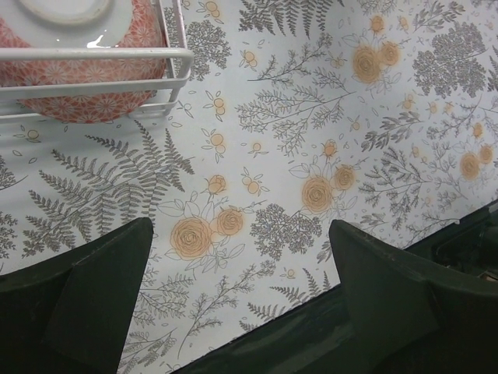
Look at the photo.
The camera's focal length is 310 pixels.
the red-patterned white bowl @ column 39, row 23 distance (gripper tips) (centimeters): 15.0
